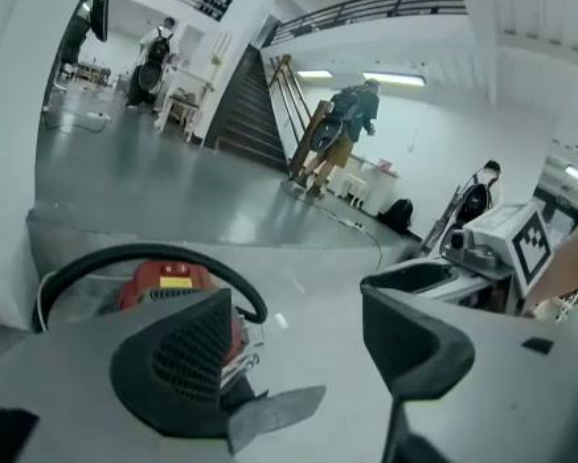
Compute the depth of the spot at pixel 393,195 in camera coordinates. (Unit: meters) The camera is 2.96 m from the spot at pixel 393,195.
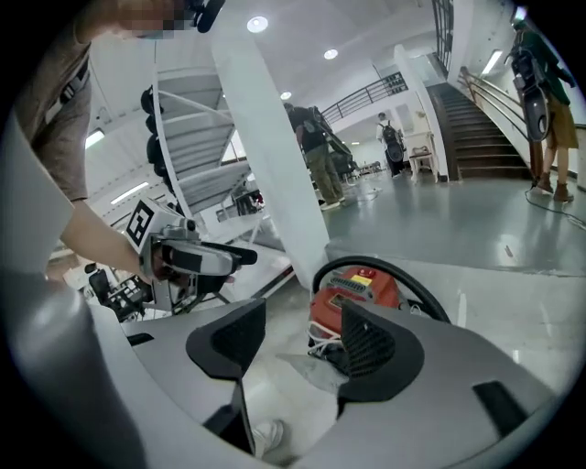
Compute the depth of the spot at pixel 324,106 in camera coordinates. (Unit: meters) The camera is 5.11 m from the spot at pixel 324,106.
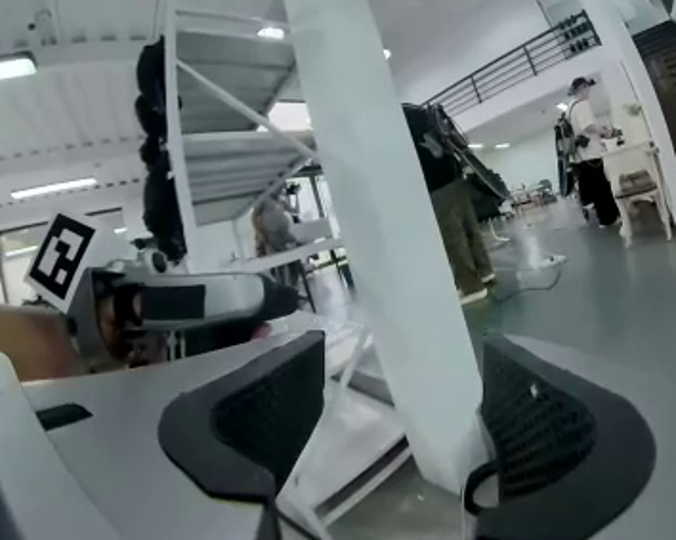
Compute the depth of the spot at pixel 648,298 in camera coordinates. (Unit: meters) The camera is 0.94 m from the spot at pixel 648,298.
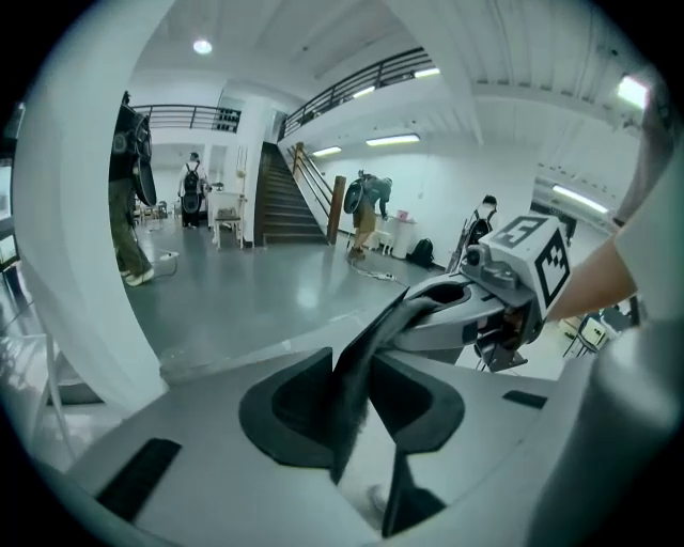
Compute the depth of the spot at pixel 425,142 in camera coordinates. (Unit: meters) The camera is 2.50 m from the spot at pixel 425,142.
